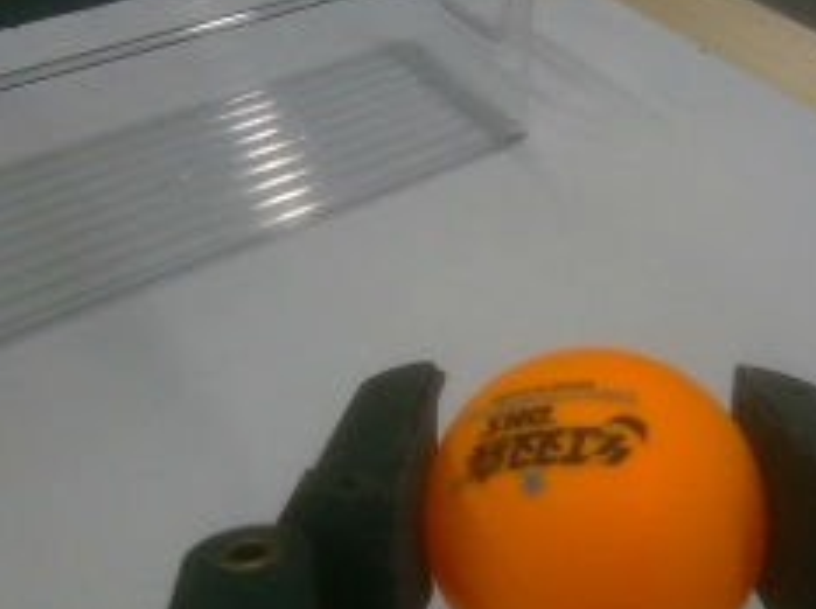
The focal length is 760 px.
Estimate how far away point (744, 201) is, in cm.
27.4
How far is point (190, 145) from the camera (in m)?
0.287
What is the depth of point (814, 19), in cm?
184.4
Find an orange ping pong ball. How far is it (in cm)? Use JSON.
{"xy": [593, 519], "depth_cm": 7.2}
